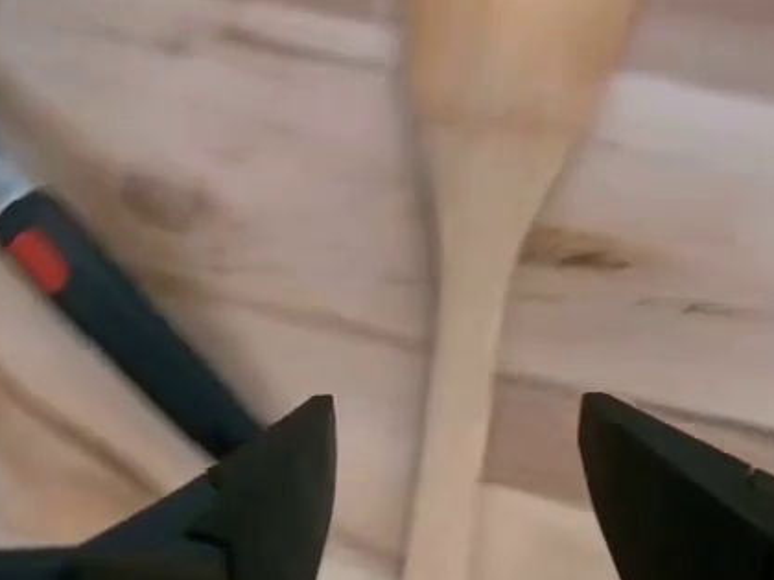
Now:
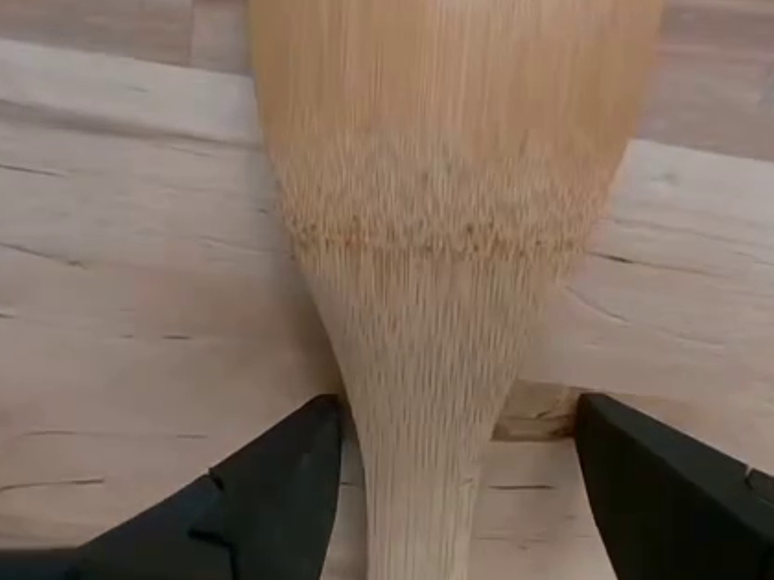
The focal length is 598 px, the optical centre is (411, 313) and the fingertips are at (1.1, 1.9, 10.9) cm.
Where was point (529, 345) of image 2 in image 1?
[546, 194]
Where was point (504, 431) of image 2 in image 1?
[531, 257]
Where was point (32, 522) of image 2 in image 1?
[246, 294]
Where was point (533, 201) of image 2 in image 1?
[552, 99]
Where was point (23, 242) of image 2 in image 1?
[268, 120]
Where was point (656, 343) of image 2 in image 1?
[635, 204]
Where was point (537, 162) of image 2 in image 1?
[557, 76]
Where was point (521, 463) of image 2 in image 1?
[541, 280]
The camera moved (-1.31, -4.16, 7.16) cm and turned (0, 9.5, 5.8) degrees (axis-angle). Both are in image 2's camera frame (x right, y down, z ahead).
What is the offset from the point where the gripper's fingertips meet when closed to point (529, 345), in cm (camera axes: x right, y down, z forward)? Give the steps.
Match in image 1: (546, 194)
Lens distortion: small
Corrected for the turn = (546, 194) rotated by (0, -9.5, -5.8) degrees = (432, 189)
Disparity in y = 189 - 345 = -156 px
Pixels from centre = 189 - 313 = -124 px
Depth = (focal length * move down - pixels from centre * move ahead) / disparity = (598 * (-4.16) - (-124) * 7.16) / (-156) = (-2487.68 - (-887.84)) / (-156) = -1599.84 / (-156) = 10.3 cm
Right of the camera = (x - centre x) * depth / focal length = (529 - 411) * 10.3 / 598 = 2.0 cm
Down from the camera = (y - centre y) * depth / focal length = (345 - 313) * 10.3 / 598 = 0.6 cm
From the fingertips = (right, down, depth) - fingertips = (2.0, 0.6, 10.3) - (1.1, 1.9, 10.9) = (0.9, -1.3, -0.6) cm
Between the fingers? maybe
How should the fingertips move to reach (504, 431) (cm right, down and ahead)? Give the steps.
Match in image 1: (531, 257)
Lens distortion: small
Corrected for the turn = (531, 257) rotated by (0, -9.5, -5.8) degrees = (424, 251)
Disparity in y = 251 - 431 = -180 px
Pixels from centre = 251 - 313 = -62 px
Depth = (focal length * move down - pixels from centre * move ahead) / disparity = (598 * (-4.16) - (-62) * 7.16) / (-180) = (-2487.68 - (-443.92)) / (-180) = -2043.76 / (-180) = 11.4 cm
Right of the camera = (x - centre x) * depth / focal length = (504 - 411) * 11.4 / 598 = 1.8 cm
Down from the camera = (y - centre y) * depth / focal length = (431 - 313) * 11.4 / 598 = 2.2 cm
From the fingertips = (right, down, depth) - fingertips = (1.8, 2.2, 11.4) - (1.1, 1.9, 10.9) = (0.7, 0.3, 0.5) cm
Between the fingers? yes
